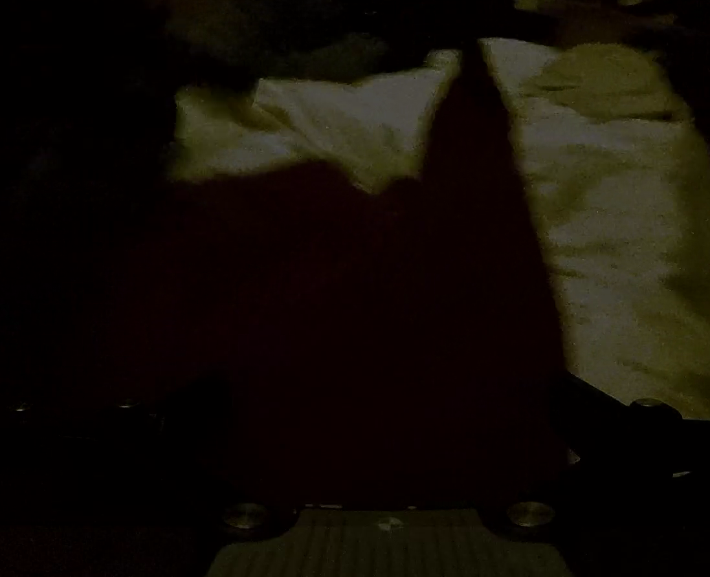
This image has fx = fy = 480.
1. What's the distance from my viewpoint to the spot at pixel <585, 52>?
about 818 millimetres
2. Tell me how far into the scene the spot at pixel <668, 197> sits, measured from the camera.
about 438 millimetres
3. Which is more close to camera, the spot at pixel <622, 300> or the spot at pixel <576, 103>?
the spot at pixel <622, 300>
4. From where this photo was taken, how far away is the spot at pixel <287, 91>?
about 582 millimetres
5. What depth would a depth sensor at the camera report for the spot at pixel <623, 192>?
about 451 millimetres
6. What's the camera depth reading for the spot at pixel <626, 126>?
about 649 millimetres
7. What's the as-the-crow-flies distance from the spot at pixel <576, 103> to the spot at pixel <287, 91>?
about 487 millimetres
